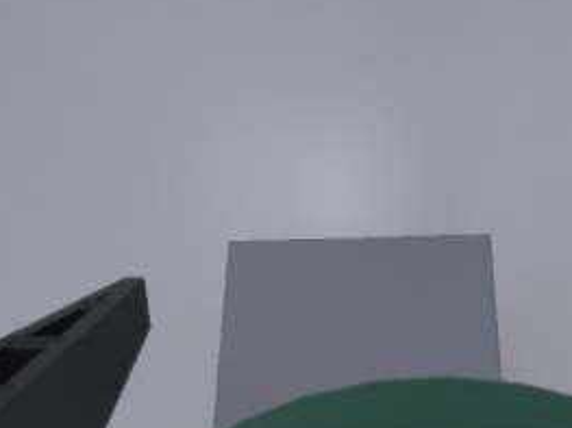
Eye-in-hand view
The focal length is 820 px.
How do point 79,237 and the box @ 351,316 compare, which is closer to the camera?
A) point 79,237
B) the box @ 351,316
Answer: B)
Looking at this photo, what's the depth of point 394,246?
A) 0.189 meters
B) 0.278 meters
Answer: A)
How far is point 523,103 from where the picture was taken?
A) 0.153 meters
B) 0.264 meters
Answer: B)
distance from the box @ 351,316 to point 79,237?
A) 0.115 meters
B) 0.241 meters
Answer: A)
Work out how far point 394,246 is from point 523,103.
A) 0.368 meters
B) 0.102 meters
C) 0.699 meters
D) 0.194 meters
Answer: B)
